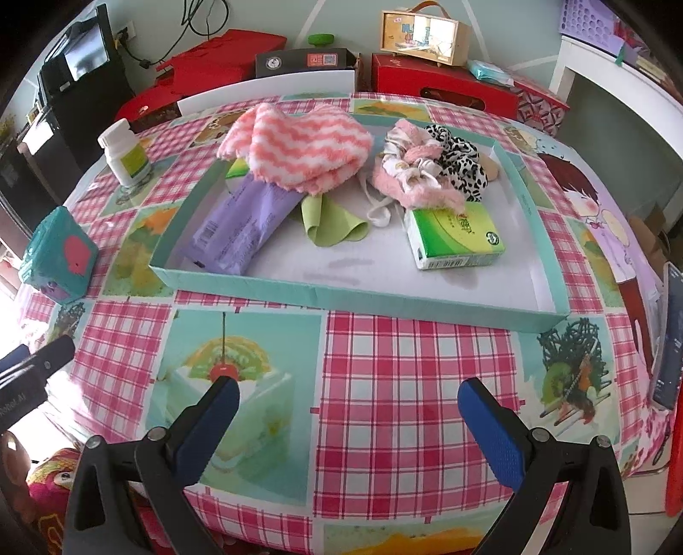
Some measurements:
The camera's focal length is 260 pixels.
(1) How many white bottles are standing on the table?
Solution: There is one white bottle on the table.
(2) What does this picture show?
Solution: A gripper reaches toward a table with a pink checked, food-patterned cover, where a shallow teal-edged box holds a striped cloth, a purple packet, a small green and yellow box and some hair scrunchies, with other household items around it.
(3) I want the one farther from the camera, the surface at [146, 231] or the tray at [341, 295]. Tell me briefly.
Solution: The surface at [146, 231] is further away.
